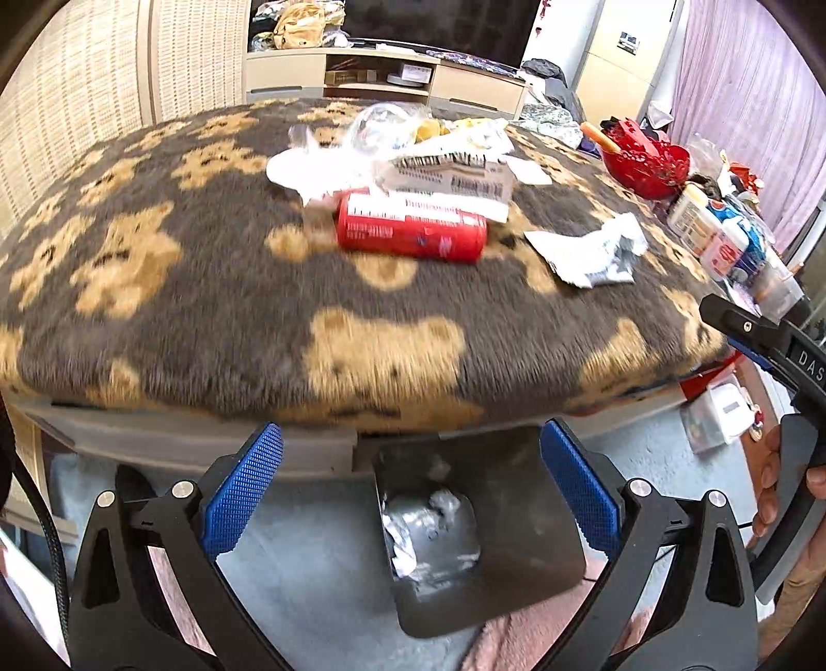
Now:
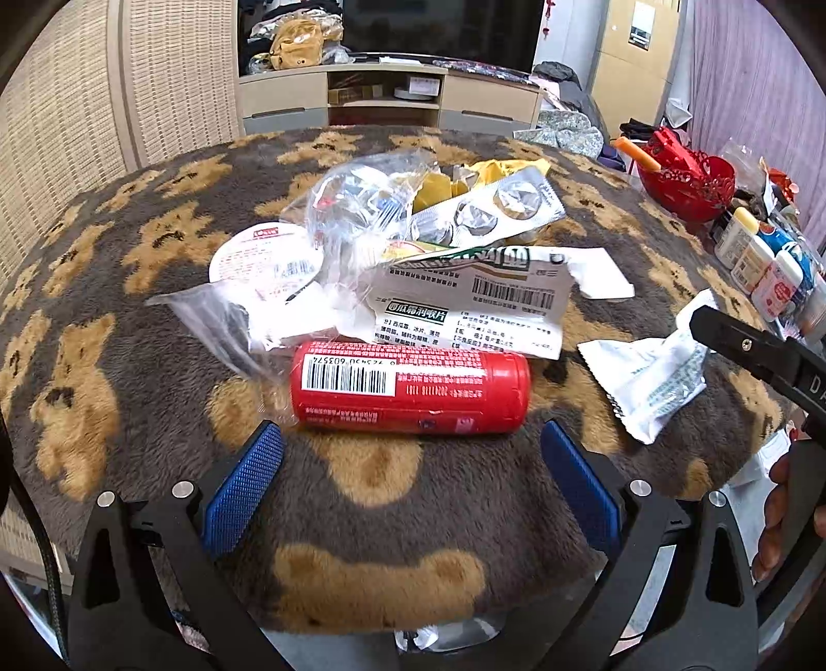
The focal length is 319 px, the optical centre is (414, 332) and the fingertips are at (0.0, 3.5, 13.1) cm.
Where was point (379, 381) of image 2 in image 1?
[394, 214]
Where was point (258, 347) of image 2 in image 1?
[313, 200]
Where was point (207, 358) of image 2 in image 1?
[264, 216]
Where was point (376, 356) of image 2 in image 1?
[393, 201]
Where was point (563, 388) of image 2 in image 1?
[513, 251]
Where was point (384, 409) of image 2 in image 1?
[397, 227]
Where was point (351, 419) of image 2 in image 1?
[375, 235]
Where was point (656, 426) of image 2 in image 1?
[585, 278]
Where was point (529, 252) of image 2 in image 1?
[485, 156]
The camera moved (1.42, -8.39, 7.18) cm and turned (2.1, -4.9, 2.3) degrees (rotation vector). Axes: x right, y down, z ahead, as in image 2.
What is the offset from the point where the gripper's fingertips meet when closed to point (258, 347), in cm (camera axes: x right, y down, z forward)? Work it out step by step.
Match in image 1: (313, 200)
Lens distortion: too large to triangulate
Depth by eye ≈ 12.7 cm
Right of the camera ≈ -6.8 cm
Down from the camera ≈ 0.7 cm
From the fingertips = (right, down, depth) - fingertips = (-6.8, 0.7, 12.7) - (0.0, 3.5, 13.1) = (-6.8, -2.8, -0.4) cm
Is that point where the fingertips would close? no
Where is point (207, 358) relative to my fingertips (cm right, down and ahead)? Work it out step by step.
Match in image 1: (264, 216)
Lens distortion: too large to triangulate
Depth by eye ≈ 13.9 cm
Right of the camera ≈ -10.7 cm
Down from the camera ≈ 1.3 cm
From the fingertips = (right, down, depth) - fingertips = (-10.7, 1.3, 13.9) - (0.0, 3.5, 13.1) = (-10.7, -2.2, 0.8) cm
Is that point where the fingertips would close? no
